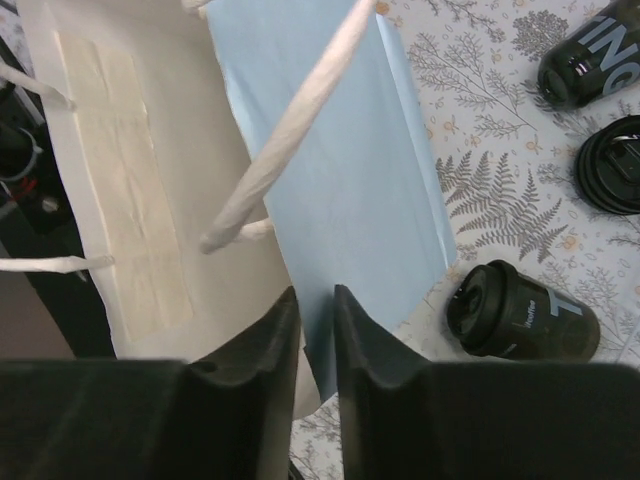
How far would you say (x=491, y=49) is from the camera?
17.07 inches

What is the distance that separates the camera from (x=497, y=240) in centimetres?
40.3

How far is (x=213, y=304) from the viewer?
234 mm

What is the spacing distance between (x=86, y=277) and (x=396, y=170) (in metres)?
0.390

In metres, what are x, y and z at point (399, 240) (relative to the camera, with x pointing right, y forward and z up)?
(0.043, 0.215, 0.002)

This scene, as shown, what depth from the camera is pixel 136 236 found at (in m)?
0.218

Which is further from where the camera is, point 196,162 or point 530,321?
point 530,321

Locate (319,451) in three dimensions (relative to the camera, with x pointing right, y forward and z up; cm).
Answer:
(-0.1, 39.2, -20.8)

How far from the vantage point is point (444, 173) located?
0.419 m

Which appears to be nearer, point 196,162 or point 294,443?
point 196,162

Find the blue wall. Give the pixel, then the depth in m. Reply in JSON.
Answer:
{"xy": [340, 180], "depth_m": 0.177}

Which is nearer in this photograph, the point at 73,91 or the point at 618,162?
the point at 73,91

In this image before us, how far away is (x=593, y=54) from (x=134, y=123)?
39.0 centimetres

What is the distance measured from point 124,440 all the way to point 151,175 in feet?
0.737

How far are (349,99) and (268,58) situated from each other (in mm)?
65

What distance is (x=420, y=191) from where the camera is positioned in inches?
10.11

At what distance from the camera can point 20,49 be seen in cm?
50.7

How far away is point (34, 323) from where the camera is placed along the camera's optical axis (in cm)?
44.7
